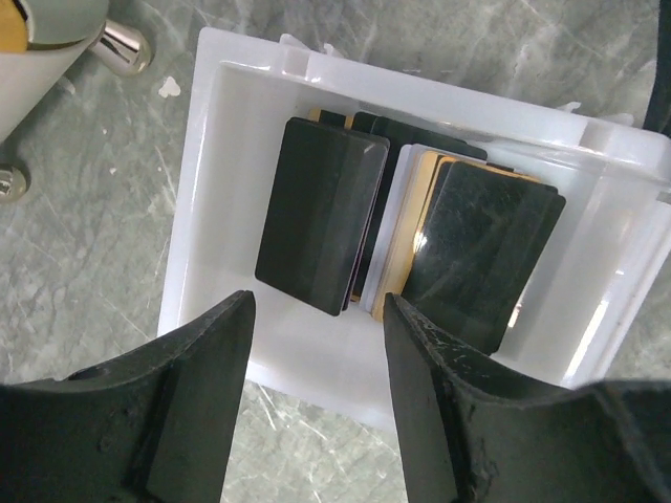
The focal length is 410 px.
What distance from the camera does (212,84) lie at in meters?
0.139

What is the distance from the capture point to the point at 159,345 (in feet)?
0.310

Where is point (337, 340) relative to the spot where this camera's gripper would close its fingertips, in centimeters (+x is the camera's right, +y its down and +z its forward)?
(0.0, 2.3, 4.9)

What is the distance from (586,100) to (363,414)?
16.4 cm

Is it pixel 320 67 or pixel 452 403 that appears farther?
pixel 320 67

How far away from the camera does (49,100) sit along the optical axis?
0.246 m

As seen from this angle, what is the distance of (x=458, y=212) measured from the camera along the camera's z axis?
0.171 m

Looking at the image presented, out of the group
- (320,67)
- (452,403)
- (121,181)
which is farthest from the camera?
(121,181)

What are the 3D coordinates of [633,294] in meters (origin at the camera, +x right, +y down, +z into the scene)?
(0.108, 0.015, 0.146)

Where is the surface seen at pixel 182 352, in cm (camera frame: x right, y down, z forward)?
(-3.3, 2.2, 9.0)

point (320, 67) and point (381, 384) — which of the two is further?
point (381, 384)

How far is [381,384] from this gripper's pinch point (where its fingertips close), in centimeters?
4.8

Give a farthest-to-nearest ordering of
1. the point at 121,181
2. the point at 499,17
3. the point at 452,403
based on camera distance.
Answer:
1. the point at 121,181
2. the point at 499,17
3. the point at 452,403

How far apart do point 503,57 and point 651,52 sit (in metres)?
0.057

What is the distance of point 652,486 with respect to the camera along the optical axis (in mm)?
30

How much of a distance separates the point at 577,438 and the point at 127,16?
271mm

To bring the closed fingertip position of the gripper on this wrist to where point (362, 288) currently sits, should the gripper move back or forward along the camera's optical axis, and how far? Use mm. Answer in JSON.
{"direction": "forward", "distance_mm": 48}

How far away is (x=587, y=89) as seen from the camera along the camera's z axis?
0.176m

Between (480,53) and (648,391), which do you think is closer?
(648,391)

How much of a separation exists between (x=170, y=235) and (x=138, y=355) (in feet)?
0.566

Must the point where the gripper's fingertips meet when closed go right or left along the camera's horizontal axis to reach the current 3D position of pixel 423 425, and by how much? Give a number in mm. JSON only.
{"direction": "right", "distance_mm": 18}

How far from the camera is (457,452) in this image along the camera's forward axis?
0.064 m

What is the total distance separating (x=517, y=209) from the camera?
161 mm

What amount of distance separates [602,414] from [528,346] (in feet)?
0.597

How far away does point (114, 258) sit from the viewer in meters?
0.262

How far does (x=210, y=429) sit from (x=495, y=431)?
7.6 cm

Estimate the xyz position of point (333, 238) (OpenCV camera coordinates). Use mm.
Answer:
(0, -7, 185)
